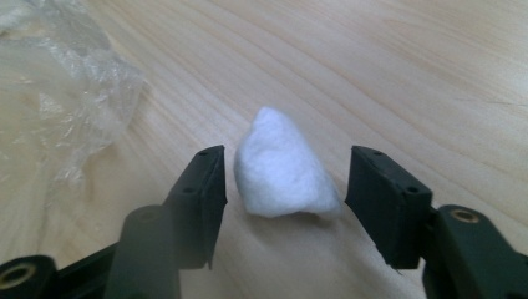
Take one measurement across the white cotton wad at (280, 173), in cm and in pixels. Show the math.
Real span ≈ 2.7 cm
Edge pixels: (243, 198), (312, 152)
Span in the image = √((312 - 243)² + (198 - 152)²) = 83 px
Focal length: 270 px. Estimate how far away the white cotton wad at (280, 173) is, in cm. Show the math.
Depth = focal length · real span / span in the image = 270 · 2.7 / 83 = 8.8 cm
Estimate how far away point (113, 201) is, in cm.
12.9
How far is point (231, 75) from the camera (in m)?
0.15
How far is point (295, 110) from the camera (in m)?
0.14
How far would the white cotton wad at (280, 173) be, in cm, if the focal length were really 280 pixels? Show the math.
Depth = focal length · real span / span in the image = 280 · 2.7 / 83 = 9.1 cm
